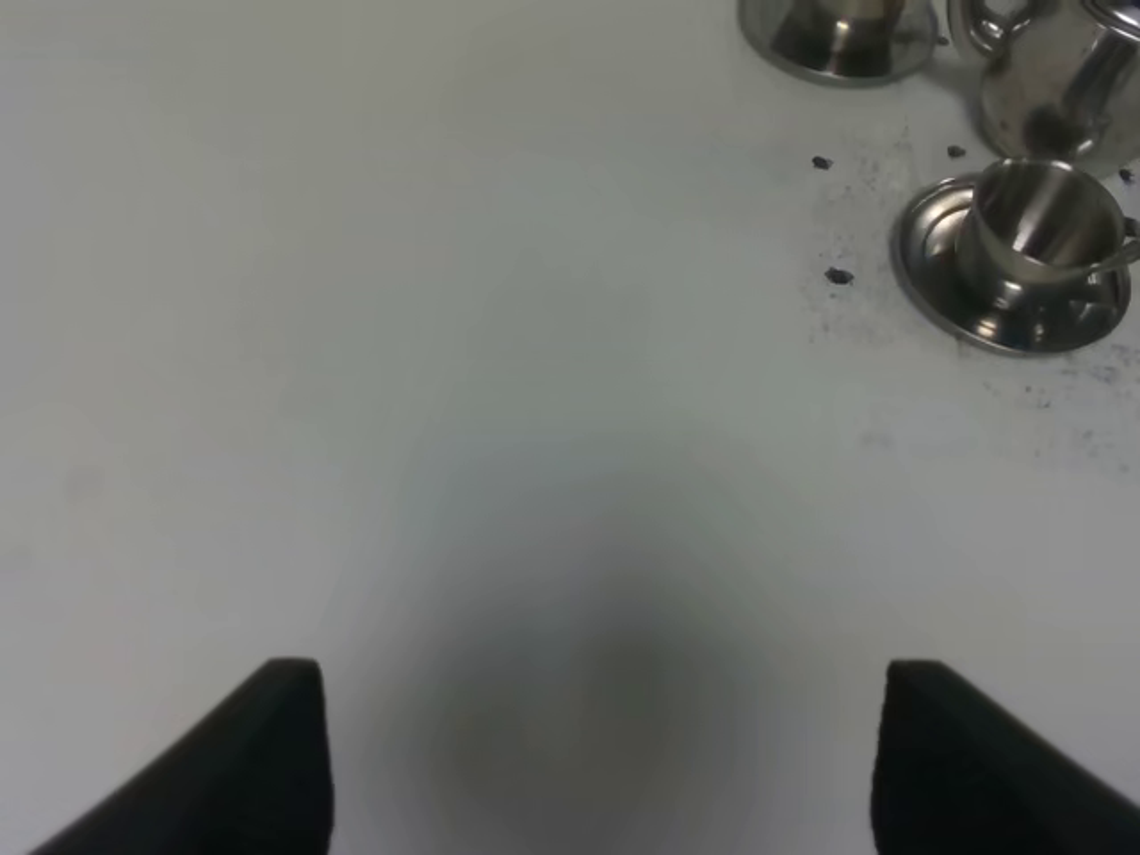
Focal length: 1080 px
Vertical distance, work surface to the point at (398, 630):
0.0 cm
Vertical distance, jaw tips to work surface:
21.1 cm
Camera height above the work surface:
33.2 cm
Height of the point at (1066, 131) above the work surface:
2.6 cm
